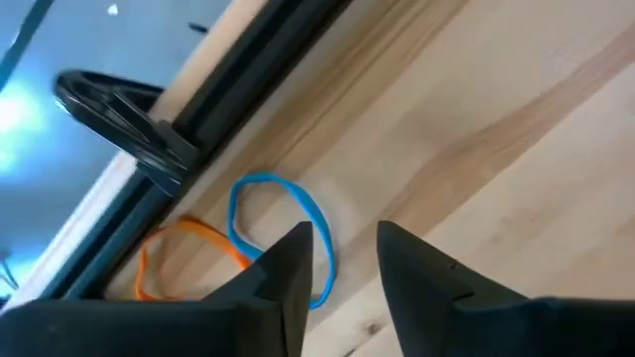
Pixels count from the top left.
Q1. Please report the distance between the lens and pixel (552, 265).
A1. Approximately 12.6 centimeters.

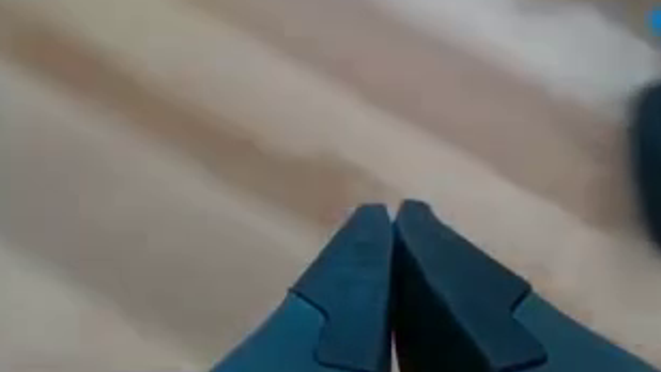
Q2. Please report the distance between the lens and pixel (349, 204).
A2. Approximately 20.4 centimeters.

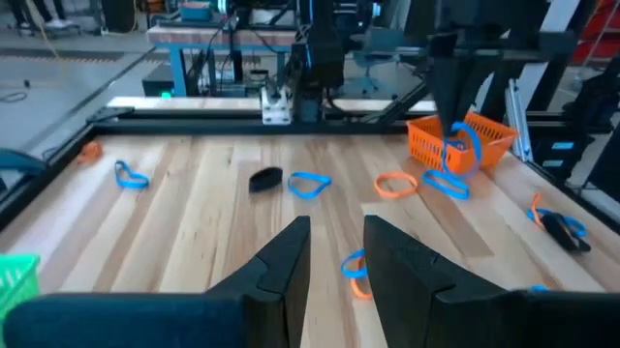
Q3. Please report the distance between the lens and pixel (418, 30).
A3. Approximately 30.0 centimeters.

